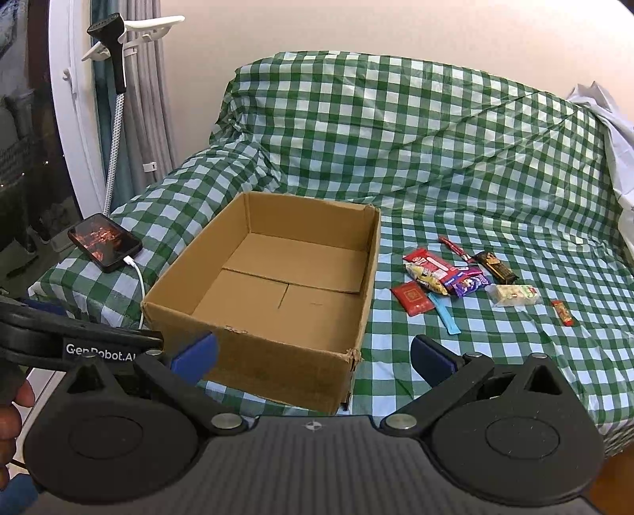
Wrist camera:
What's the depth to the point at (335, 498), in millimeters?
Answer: About 37 millimeters.
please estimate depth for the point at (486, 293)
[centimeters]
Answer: About 52.5 centimeters.
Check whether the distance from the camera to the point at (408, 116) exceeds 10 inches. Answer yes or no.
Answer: Yes.
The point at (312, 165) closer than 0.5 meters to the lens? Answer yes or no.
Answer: No.
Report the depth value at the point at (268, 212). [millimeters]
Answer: About 594 millimeters.
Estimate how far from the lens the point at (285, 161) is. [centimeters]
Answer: About 78.8 centimeters.
